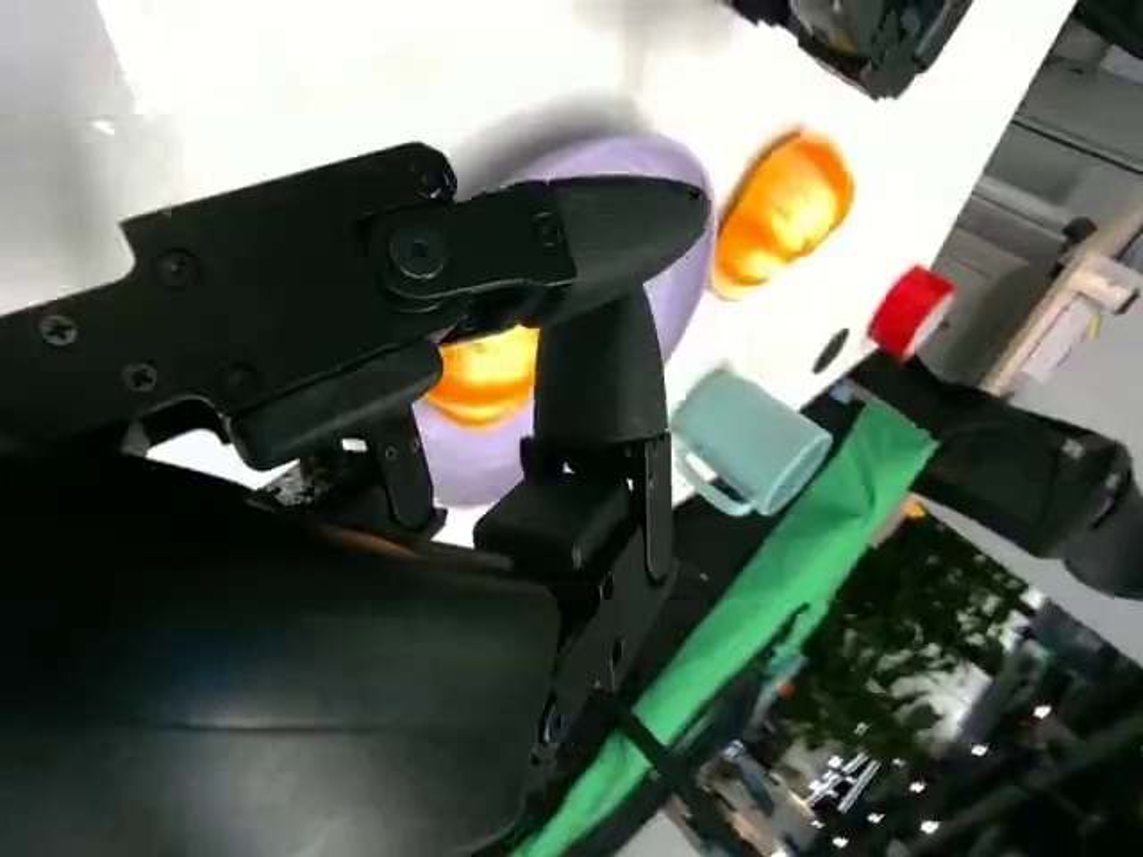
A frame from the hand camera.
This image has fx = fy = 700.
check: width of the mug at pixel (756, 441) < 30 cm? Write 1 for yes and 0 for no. 1
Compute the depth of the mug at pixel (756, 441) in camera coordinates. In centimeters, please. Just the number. 51.5
